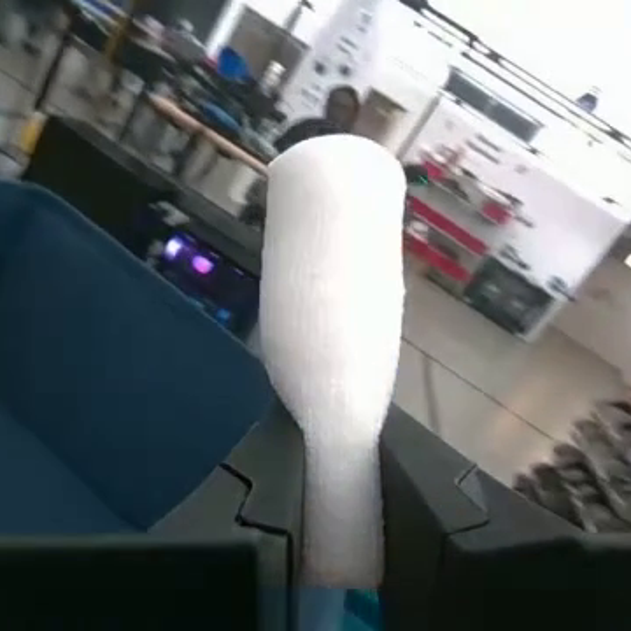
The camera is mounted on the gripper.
A grasp on the white roll requires a jaw opening of about 2 cm.
The longest visible dimension of the white roll is 8 cm.
Measured from the camera, the white roll is 10 cm away.
